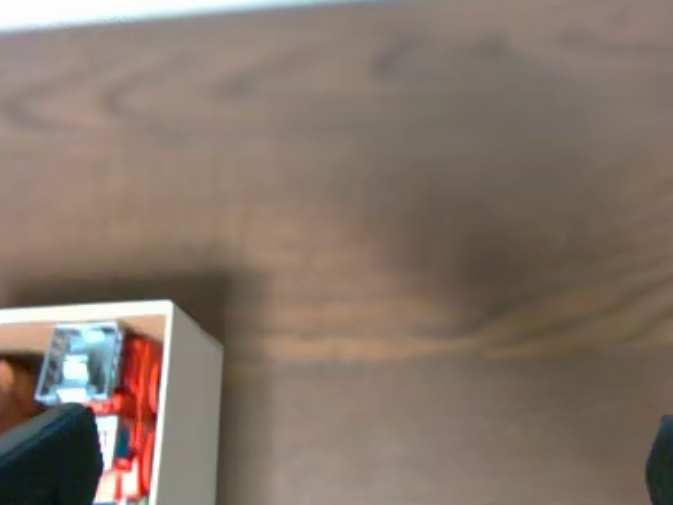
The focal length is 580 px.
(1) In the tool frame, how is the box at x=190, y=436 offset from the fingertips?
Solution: Left by 98 mm / down by 155 mm / forward by 172 mm
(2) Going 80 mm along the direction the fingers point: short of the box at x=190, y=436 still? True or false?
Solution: True
